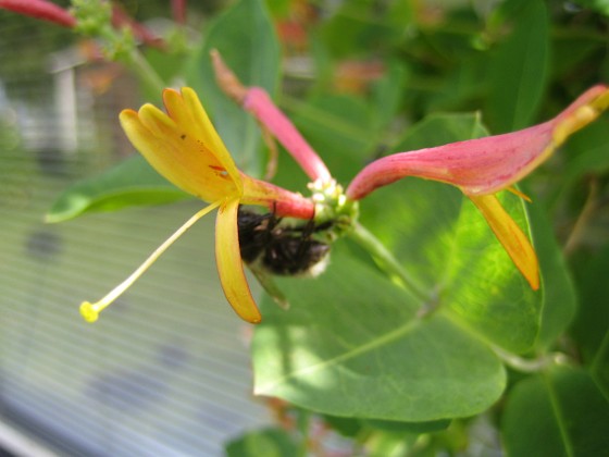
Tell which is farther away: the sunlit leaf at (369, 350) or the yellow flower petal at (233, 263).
the sunlit leaf
